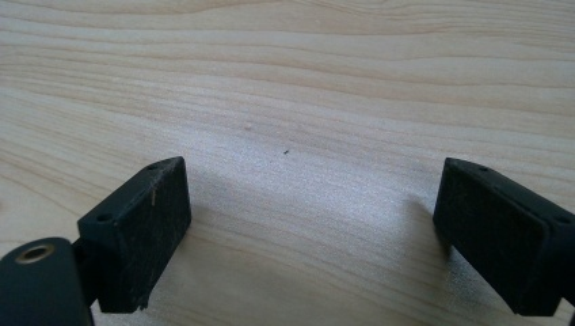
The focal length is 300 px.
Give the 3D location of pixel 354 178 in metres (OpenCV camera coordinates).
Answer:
(0.024, 0.006, 0.106)

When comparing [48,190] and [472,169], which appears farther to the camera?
[48,190]

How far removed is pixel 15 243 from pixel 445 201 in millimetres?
134

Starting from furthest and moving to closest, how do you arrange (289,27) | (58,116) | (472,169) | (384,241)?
(289,27)
(58,116)
(384,241)
(472,169)

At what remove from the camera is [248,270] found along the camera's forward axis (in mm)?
92

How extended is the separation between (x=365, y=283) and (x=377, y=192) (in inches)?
1.21

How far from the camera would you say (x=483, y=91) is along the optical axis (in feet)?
0.407

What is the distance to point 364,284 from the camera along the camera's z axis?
3.54 inches

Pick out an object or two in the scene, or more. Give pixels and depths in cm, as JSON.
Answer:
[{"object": "table", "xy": [285, 82], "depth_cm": 12.6}]

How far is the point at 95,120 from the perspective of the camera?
0.117m

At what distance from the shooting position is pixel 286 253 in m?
0.094

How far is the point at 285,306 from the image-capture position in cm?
8.7

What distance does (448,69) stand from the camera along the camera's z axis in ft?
0.424

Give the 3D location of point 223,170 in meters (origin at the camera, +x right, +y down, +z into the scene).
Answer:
(-0.023, 0.003, 0.107)

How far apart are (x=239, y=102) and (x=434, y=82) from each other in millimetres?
84

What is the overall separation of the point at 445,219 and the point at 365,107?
52mm

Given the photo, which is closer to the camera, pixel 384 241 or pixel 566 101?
pixel 384 241

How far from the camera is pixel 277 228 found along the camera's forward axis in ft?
0.321
